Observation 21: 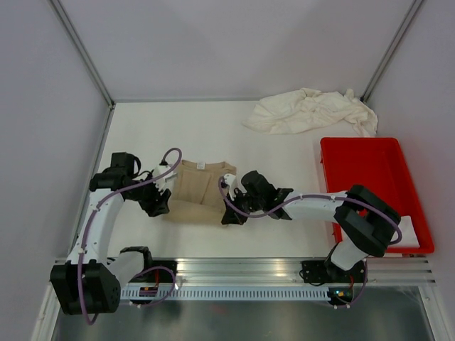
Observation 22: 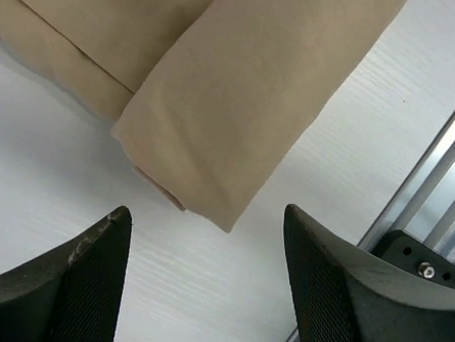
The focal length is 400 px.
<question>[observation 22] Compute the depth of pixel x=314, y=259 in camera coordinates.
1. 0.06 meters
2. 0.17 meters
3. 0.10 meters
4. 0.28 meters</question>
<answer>3</answer>
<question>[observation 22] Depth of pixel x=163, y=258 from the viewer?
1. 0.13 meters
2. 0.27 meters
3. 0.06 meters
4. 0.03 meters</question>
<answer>2</answer>
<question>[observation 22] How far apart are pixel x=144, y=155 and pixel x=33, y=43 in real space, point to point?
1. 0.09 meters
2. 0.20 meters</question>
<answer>1</answer>
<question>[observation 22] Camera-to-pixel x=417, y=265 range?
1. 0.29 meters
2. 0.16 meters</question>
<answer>1</answer>
